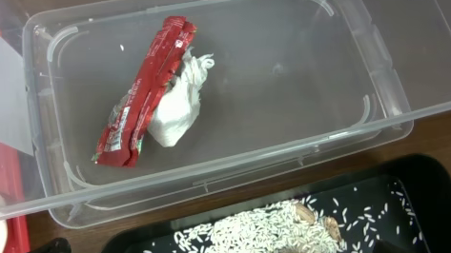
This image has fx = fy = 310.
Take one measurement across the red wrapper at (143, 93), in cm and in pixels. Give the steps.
True span ≈ 12.9 cm
Endpoints: (111, 165), (178, 17)
Span in pixels = √((178 − 111)² + (165 − 17)²) = 162 px
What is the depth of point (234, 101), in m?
0.275
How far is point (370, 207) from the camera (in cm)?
25.4
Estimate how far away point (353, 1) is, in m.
0.316
